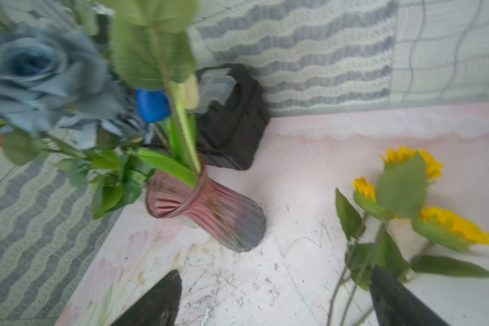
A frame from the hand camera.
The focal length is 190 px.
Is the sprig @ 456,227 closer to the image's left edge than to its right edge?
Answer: no
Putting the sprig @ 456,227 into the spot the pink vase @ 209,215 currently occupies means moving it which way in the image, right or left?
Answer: left
